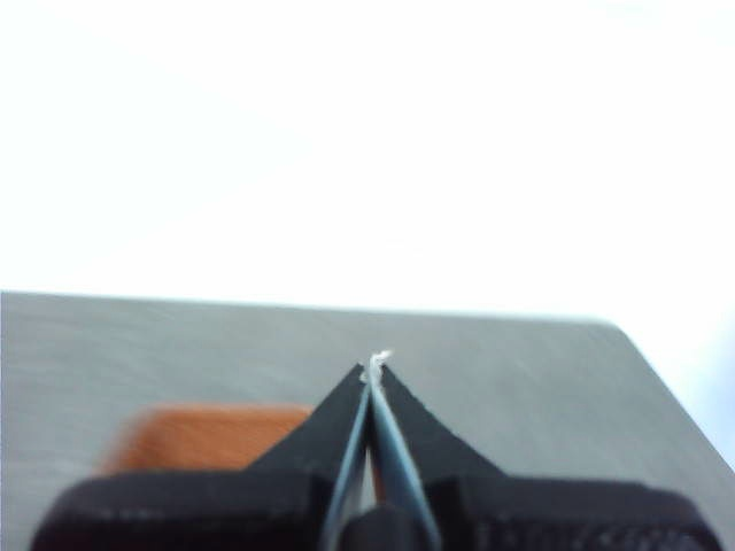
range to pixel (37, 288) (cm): 85
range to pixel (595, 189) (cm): 76
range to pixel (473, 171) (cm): 75
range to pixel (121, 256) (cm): 82
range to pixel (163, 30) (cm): 68
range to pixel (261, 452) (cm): 53
